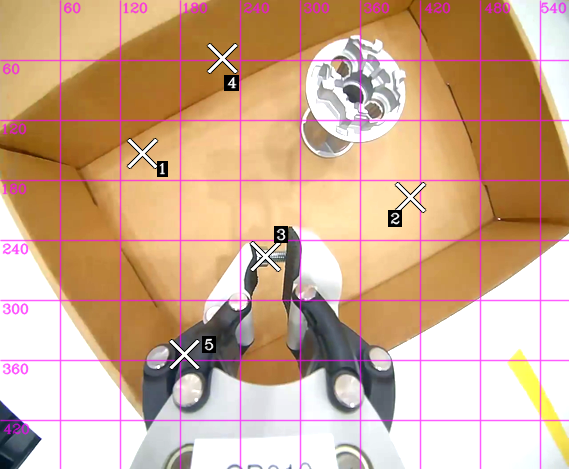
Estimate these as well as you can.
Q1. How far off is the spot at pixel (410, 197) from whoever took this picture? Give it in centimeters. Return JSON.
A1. {"answer_cm": 19.3}

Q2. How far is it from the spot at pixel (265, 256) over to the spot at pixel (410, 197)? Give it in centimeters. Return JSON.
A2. {"answer_cm": 15.6}

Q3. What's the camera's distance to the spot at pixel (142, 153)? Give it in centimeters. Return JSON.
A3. {"answer_cm": 17.7}

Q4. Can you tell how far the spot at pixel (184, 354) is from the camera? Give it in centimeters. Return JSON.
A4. {"answer_cm": 6.6}

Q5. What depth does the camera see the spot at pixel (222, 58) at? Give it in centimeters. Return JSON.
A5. {"answer_cm": 14.2}

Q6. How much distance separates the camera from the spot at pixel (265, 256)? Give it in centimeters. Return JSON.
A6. {"answer_cm": 11.9}

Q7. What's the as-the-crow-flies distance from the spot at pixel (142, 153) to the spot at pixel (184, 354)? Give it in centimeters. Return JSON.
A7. {"answer_cm": 17.4}

